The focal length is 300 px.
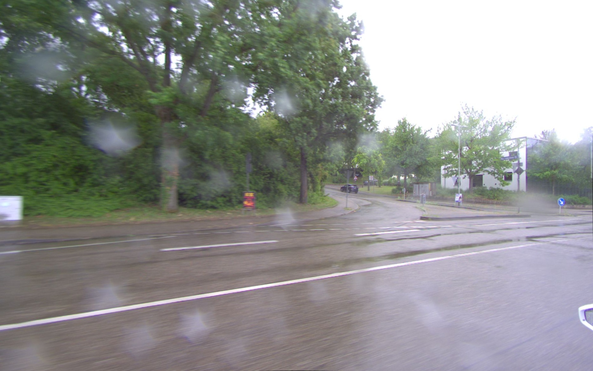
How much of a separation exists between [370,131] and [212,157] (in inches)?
457

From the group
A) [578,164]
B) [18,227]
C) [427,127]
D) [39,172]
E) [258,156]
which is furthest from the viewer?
[427,127]

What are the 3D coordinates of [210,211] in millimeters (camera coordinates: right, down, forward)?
(-4603, 1158, 15851)

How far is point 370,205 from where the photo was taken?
5983 centimetres

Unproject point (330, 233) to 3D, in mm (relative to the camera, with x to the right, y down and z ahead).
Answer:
(1025, 1409, 9806)

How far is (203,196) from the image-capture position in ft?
56.6

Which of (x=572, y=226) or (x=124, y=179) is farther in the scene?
(x=124, y=179)

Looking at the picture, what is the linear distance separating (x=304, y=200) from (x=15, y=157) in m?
16.2

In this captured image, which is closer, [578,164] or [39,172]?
[39,172]

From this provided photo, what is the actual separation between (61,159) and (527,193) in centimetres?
4976

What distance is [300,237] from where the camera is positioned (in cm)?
878

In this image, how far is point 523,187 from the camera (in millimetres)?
45974

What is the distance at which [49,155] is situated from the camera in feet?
43.3

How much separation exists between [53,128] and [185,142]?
636cm

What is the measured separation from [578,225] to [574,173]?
43710mm

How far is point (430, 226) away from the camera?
11.8 m

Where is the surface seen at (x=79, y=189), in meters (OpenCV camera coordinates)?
(-10.48, 0.09, 14.52)

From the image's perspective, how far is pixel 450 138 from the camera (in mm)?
44780

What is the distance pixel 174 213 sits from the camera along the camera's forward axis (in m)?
14.1

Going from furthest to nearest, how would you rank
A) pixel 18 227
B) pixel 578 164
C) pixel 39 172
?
pixel 578 164, pixel 39 172, pixel 18 227

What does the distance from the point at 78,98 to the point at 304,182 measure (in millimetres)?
14832

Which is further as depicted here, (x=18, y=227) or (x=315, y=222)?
(x=315, y=222)

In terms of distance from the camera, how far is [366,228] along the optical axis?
436 inches
